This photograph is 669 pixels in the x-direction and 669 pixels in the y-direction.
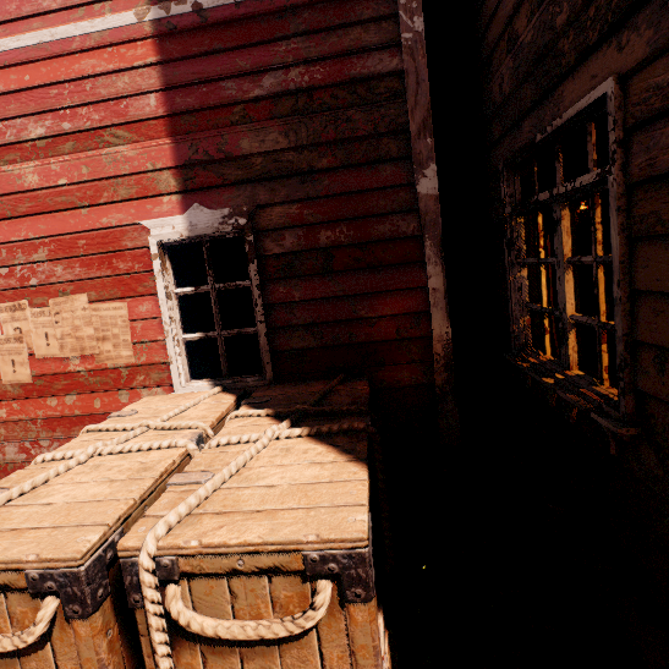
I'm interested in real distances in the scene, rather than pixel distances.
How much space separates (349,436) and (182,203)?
2.49m

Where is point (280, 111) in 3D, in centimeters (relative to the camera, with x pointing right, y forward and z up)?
(-45, 316, 186)

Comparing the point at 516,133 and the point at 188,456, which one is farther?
the point at 516,133

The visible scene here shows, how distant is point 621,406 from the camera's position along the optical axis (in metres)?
1.79

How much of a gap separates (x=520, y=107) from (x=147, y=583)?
3.23 meters

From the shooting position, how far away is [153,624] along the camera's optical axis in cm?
153

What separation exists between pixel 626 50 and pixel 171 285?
340cm

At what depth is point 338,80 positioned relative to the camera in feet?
10.0

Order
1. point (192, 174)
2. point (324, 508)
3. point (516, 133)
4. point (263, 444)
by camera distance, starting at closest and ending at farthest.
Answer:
point (324, 508)
point (263, 444)
point (516, 133)
point (192, 174)

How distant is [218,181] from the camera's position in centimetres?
329

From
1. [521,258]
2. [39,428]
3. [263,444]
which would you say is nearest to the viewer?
[263,444]

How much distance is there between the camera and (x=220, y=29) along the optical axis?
10.1 ft

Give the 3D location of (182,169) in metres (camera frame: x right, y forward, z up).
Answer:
(-1.33, 3.31, 1.44)

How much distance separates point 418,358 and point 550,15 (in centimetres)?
240

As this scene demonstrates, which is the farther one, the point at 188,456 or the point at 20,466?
the point at 20,466

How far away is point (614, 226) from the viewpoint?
1655mm

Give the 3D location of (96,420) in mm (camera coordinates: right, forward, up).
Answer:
(-2315, 3809, -820)

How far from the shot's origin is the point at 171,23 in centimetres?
309

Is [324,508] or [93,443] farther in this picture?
[93,443]

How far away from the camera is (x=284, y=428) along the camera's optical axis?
94.8 inches

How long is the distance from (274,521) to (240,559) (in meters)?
0.18

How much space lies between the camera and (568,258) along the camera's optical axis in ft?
7.44

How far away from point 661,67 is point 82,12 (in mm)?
4169
